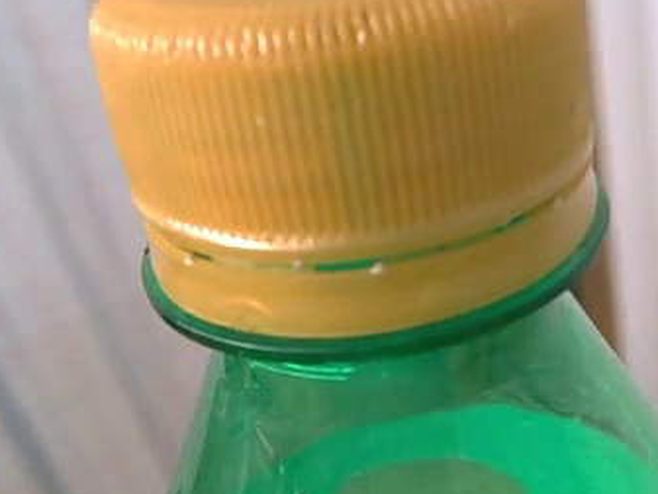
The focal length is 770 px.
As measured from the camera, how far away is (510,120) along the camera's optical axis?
6.5cm

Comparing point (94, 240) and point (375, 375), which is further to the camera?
point (94, 240)

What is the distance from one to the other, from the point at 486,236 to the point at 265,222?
19mm

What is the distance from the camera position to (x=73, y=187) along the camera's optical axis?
2.485 ft

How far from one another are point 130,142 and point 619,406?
56mm

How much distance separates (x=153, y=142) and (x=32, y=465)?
0.796 metres

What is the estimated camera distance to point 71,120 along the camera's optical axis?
74.7cm

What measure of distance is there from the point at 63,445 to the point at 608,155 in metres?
0.610

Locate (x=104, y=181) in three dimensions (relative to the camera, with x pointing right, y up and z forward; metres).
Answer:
(-0.207, 0.059, 0.770)

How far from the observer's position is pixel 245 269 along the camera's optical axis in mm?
71

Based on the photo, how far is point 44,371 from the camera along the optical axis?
30.45 inches

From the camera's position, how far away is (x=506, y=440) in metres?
0.075

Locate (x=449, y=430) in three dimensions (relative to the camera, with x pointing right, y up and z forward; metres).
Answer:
(0.012, -0.018, 0.075)

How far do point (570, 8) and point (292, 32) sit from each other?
1.01 inches

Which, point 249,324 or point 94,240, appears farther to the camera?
point 94,240

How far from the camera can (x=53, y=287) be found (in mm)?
765

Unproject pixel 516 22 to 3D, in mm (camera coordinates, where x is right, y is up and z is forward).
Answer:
(15, 18, 63)

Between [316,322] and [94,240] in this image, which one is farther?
[94,240]

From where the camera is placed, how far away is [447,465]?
0.074 meters

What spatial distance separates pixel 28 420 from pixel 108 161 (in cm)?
26.0

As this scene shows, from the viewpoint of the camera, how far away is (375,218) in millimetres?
65
